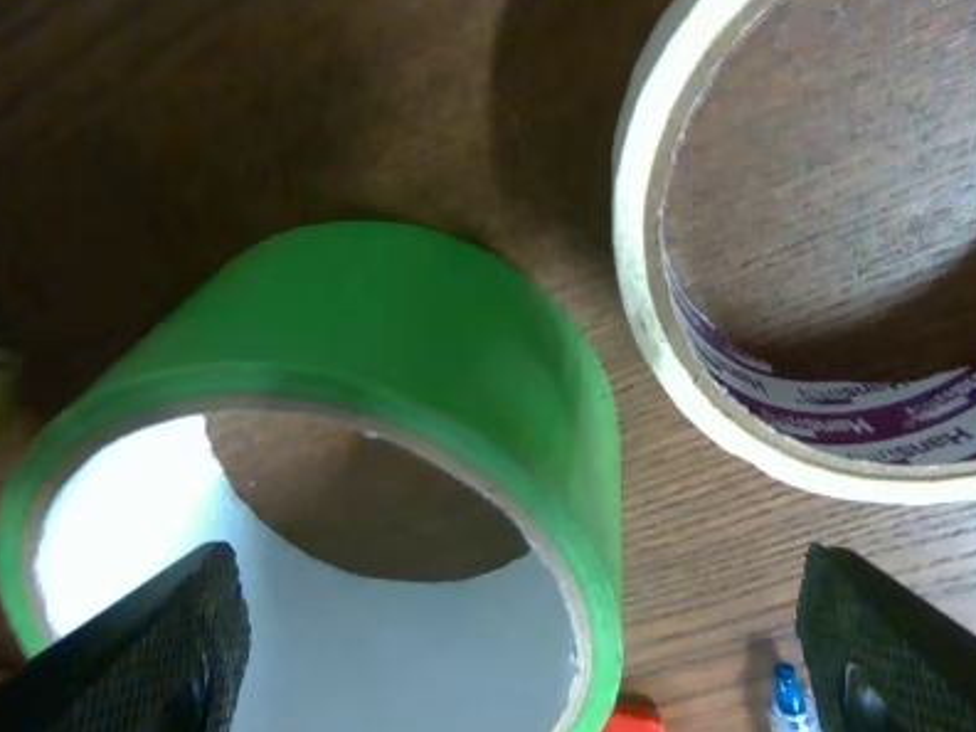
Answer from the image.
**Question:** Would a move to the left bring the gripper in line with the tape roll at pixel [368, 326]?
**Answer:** Yes.

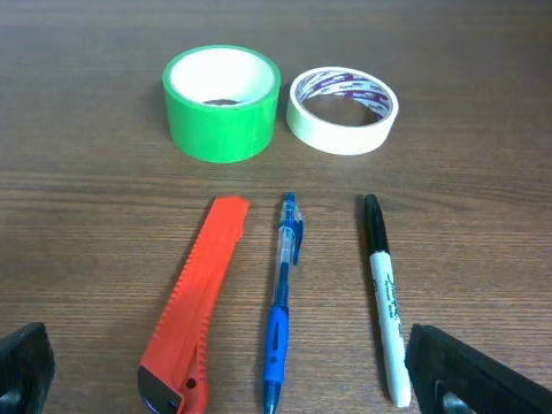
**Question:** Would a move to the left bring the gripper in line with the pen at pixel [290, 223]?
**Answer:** No.

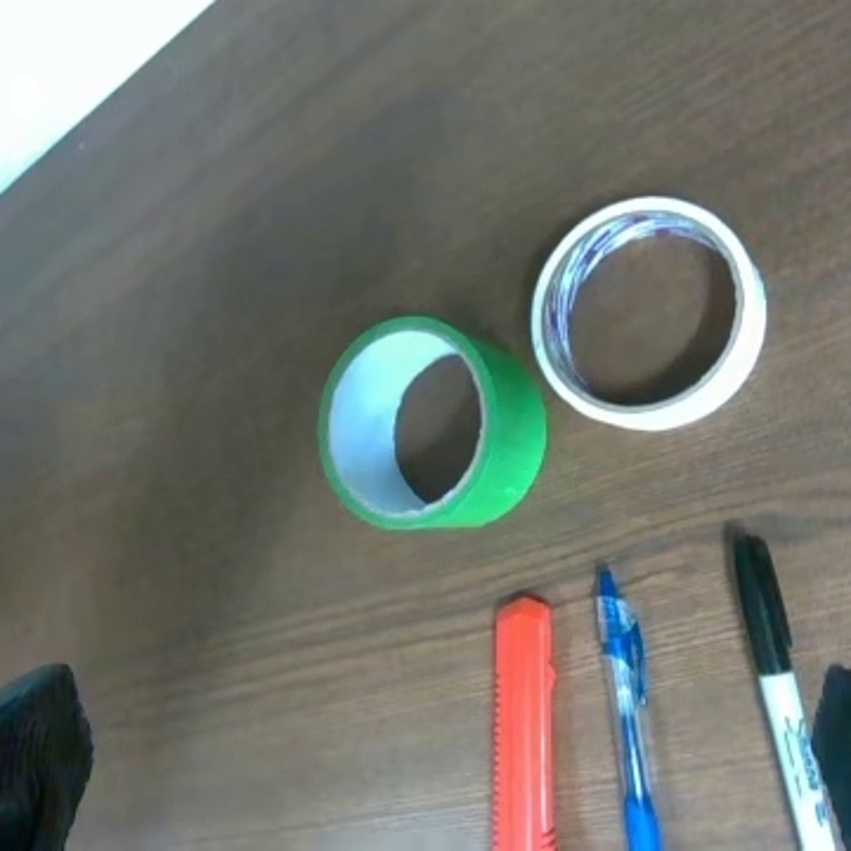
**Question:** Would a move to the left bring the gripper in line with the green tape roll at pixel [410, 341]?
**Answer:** Yes.

